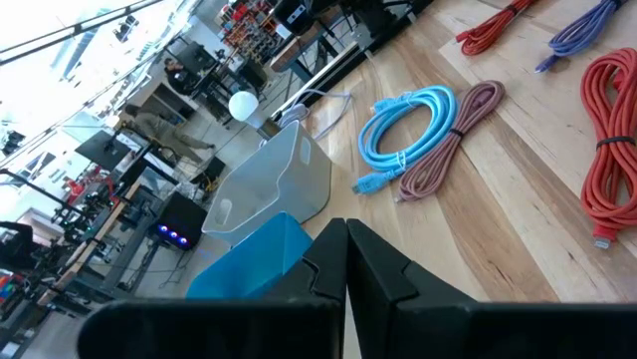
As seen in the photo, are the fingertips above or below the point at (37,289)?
above
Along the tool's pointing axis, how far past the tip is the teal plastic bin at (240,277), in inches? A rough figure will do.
10 in
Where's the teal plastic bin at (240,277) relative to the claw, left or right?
left
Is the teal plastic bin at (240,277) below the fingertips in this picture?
yes
